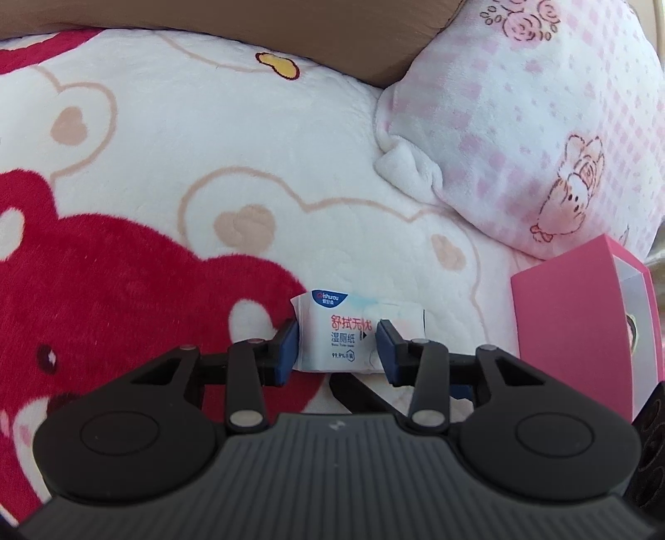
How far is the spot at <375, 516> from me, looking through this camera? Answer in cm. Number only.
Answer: 3.5
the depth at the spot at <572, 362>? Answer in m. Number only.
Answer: 0.186
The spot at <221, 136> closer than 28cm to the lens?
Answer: Yes
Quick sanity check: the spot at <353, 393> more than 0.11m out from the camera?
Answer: Yes
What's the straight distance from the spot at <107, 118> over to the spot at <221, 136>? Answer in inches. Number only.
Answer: 3.2
